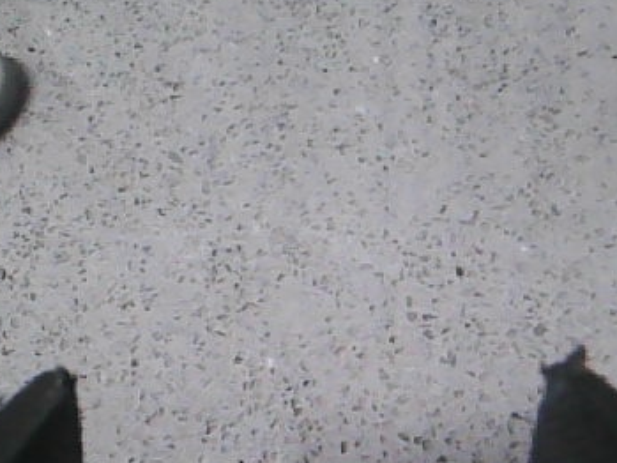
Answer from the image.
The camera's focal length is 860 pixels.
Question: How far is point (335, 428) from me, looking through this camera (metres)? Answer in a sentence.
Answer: It's roughly 0.234 m from the lens.

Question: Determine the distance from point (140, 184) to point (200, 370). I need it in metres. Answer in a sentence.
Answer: My estimate is 0.070 m.

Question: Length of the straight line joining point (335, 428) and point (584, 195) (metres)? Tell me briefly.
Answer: approx 0.099 m

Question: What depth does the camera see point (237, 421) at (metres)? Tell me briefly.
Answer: About 0.239 m.

